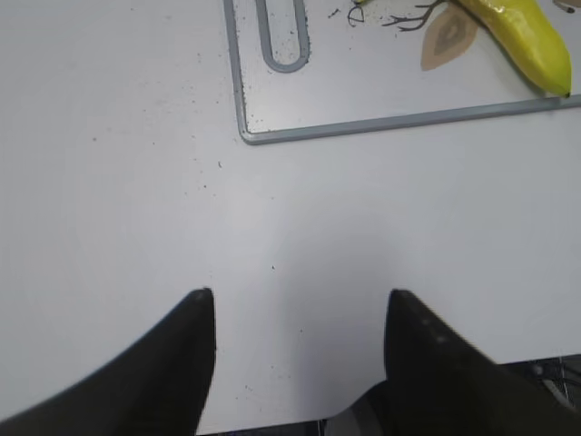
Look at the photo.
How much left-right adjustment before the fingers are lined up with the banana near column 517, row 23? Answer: Right 6.7 in
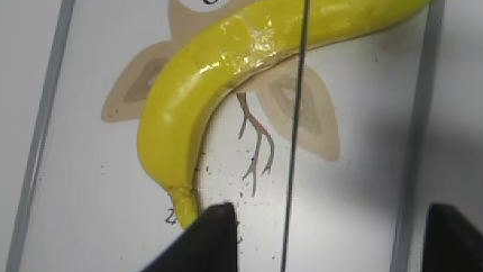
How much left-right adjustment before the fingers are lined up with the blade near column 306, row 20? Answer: Left 0.4 in
